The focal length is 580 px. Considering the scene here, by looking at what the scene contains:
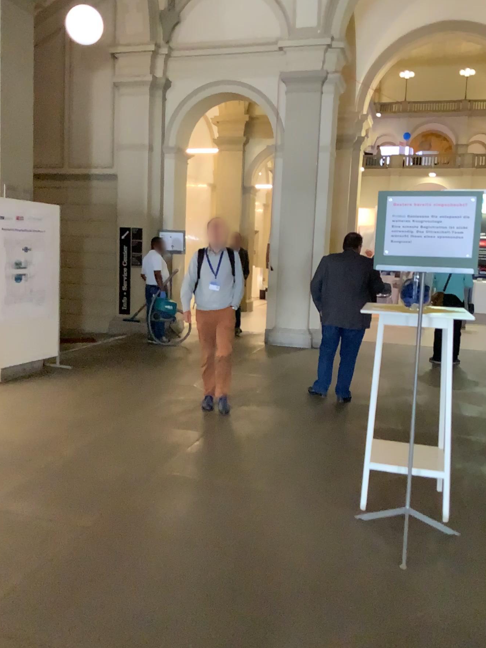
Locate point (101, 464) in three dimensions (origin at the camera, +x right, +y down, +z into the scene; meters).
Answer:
(-0.95, 0.94, 3.95)

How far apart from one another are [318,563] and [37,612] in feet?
4.14

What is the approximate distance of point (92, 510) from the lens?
128 inches

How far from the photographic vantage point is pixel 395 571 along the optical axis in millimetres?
2760

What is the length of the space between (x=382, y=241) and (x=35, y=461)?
269 centimetres

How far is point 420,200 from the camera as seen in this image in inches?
113

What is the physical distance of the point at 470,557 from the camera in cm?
290

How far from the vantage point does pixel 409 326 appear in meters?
3.11

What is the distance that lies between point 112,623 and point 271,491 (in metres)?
1.49

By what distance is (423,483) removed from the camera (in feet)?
12.3

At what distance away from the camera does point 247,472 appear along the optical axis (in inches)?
154

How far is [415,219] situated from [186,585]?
2.04 metres

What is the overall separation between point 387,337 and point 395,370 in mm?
275

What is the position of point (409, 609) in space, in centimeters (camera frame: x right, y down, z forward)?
(70, 121, 247)

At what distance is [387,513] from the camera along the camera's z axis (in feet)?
10.9

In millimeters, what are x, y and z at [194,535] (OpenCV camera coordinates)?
(-247, 1088, 3022)

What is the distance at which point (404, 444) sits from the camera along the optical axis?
146 inches

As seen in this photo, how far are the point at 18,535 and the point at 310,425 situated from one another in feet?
8.62
